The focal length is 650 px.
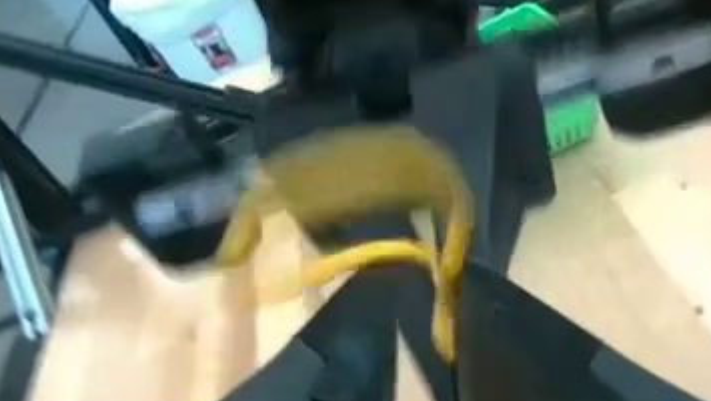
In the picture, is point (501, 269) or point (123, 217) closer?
point (501, 269)

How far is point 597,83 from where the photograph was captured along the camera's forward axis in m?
0.176

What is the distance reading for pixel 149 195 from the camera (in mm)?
191

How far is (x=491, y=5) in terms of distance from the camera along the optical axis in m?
0.529

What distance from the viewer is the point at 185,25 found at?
209.2 centimetres

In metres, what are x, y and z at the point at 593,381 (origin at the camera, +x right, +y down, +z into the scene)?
(0.024, 0.018, 0.066)

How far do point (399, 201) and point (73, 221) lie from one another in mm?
506

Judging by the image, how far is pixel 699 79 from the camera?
17.4cm

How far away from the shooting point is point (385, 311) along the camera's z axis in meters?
0.084

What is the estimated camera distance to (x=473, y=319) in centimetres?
9.1

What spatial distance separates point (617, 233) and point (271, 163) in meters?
0.257

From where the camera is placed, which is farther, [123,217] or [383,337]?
[123,217]

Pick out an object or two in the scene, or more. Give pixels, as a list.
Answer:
- band [365,187]

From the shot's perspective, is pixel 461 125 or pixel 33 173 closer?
pixel 461 125

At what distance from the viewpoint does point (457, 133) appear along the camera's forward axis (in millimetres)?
155

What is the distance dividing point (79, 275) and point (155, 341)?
0.142m

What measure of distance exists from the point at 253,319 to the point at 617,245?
230mm

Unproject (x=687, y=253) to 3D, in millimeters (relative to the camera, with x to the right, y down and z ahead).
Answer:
(172, 27, 333)
